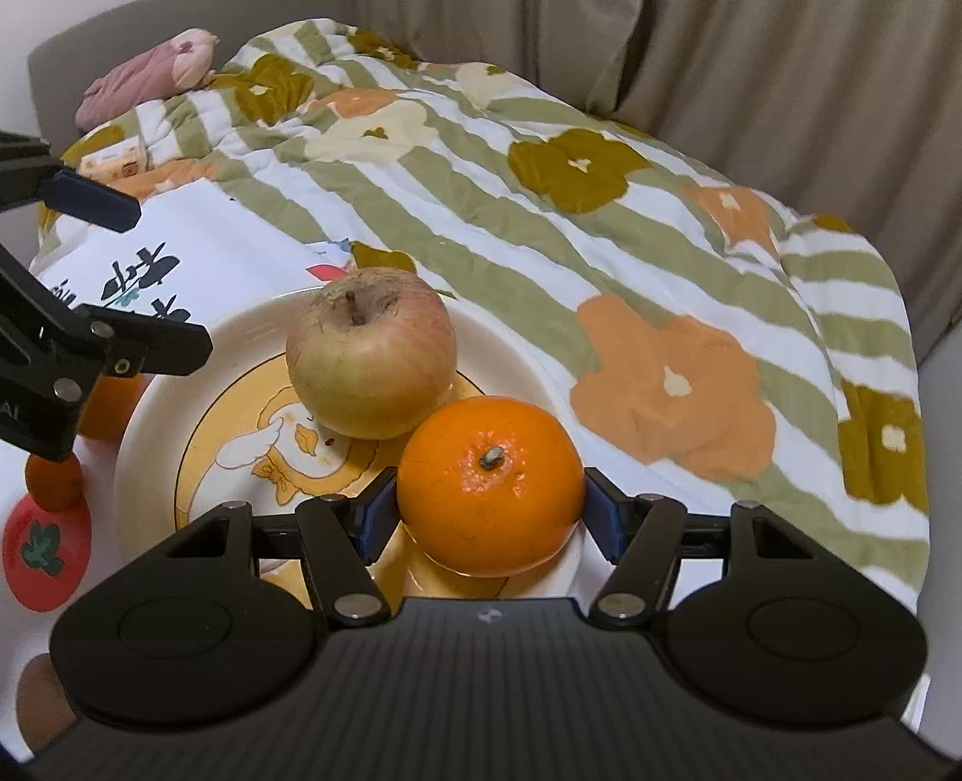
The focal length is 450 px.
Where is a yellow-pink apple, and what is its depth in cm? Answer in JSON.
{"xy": [370, 353], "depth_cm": 15.7}
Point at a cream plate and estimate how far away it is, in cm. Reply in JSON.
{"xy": [157, 397], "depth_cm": 16.6}
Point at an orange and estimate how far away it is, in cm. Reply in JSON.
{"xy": [490, 484], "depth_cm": 11.2}
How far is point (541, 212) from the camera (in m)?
0.67
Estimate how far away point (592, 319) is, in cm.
52.2
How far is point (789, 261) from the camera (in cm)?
71.2
